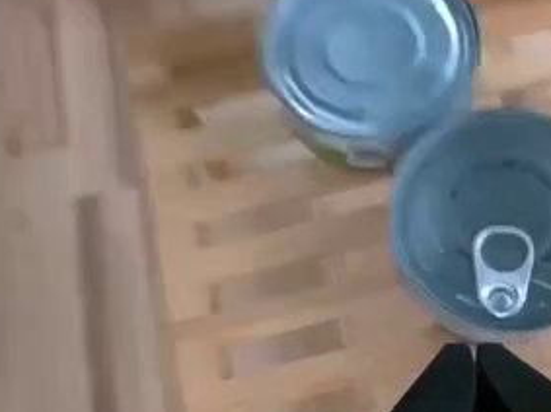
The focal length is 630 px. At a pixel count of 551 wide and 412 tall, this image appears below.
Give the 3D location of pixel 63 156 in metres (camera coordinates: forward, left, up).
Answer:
(0.493, 0.144, 0.033)

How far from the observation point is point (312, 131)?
0.800ft

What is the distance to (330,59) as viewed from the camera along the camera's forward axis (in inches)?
9.68

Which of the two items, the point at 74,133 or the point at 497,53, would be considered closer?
the point at 497,53

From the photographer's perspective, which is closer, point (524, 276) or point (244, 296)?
point (524, 276)

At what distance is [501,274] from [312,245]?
0.261 ft

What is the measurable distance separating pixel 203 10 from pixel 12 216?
0.667 feet

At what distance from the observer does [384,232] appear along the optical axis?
0.825 ft

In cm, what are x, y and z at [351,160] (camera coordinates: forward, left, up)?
(25.2, -3.1, 1.8)

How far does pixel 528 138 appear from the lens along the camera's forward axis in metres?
0.219

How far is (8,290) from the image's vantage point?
0.462m

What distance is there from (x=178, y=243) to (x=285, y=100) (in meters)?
0.072

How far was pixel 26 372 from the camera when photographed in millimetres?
439

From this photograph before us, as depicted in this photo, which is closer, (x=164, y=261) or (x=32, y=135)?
(x=164, y=261)

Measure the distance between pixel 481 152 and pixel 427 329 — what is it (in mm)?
70

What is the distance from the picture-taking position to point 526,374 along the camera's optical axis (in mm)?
84

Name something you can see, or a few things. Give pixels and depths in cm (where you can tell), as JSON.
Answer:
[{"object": "pull ring", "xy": [511, 245]}, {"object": "plain-lidded tin", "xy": [368, 37], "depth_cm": 24.7}]

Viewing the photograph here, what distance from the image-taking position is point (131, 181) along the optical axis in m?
0.477
